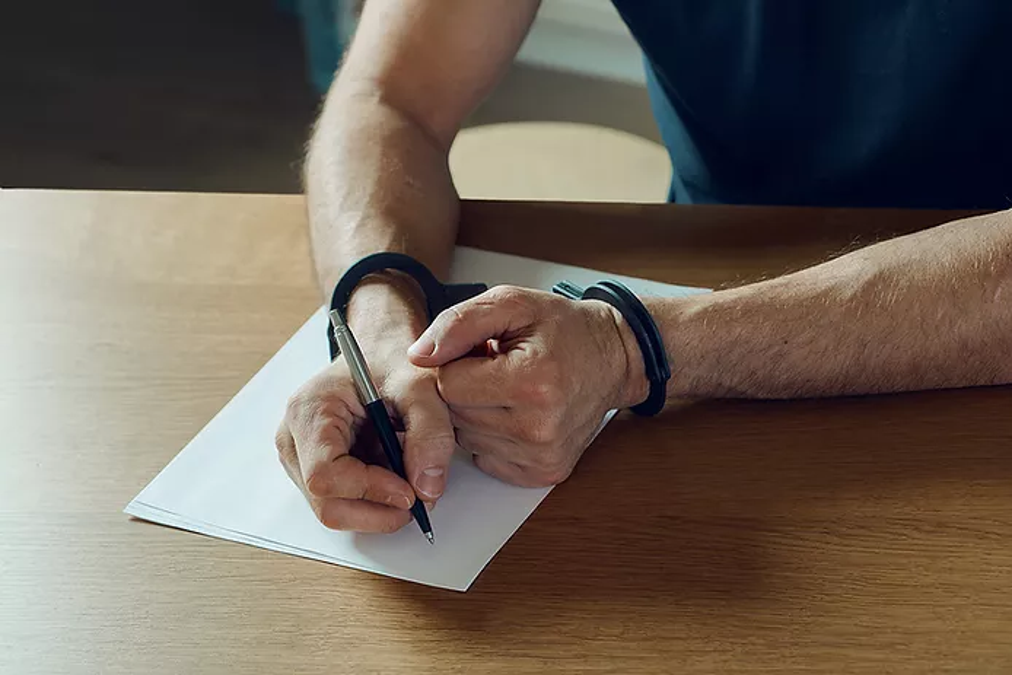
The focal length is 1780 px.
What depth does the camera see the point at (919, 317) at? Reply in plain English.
Looking through the camera, the point at (919, 317) is about 40.1 inches away.

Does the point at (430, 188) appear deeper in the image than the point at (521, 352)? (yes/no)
Yes

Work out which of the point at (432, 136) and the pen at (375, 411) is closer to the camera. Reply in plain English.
The point at (432, 136) and the pen at (375, 411) differ in depth, and the closer of them is the pen at (375, 411).

